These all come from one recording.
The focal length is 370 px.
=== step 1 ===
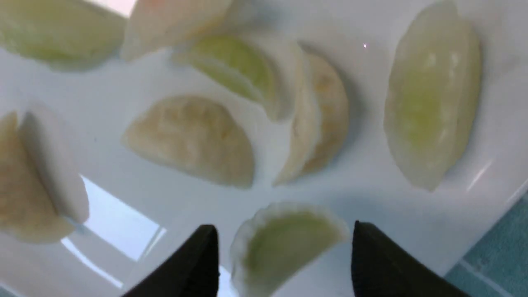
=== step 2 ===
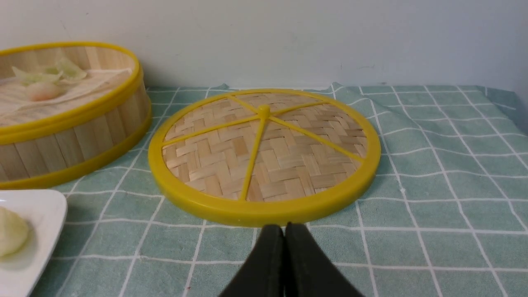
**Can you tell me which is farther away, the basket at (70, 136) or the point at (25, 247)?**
the basket at (70, 136)

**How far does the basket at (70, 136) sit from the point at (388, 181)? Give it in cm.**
approximately 30.5 cm

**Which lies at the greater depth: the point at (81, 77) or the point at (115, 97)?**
the point at (81, 77)

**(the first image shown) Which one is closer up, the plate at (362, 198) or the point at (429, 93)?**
the point at (429, 93)

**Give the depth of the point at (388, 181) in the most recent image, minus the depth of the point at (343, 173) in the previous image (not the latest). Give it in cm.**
18.1 cm

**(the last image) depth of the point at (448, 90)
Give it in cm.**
approximately 50.5 cm

